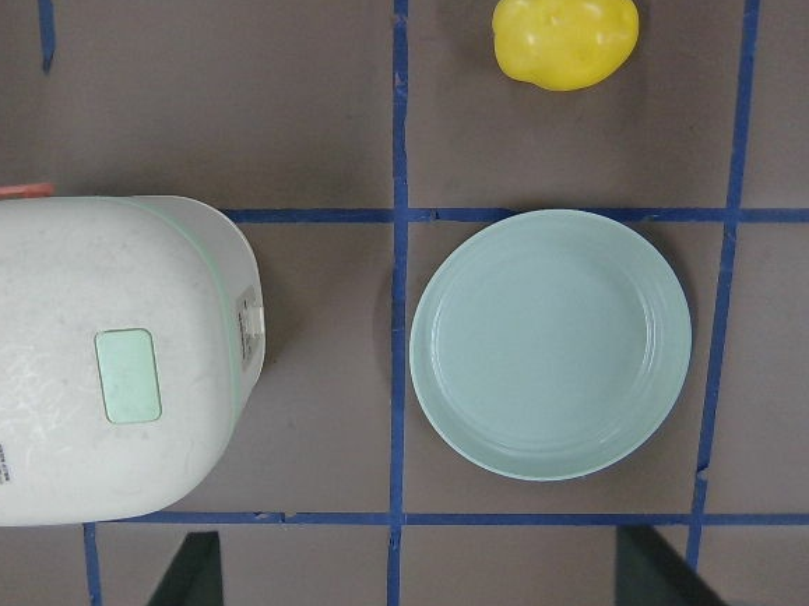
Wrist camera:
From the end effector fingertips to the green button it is 192mm.
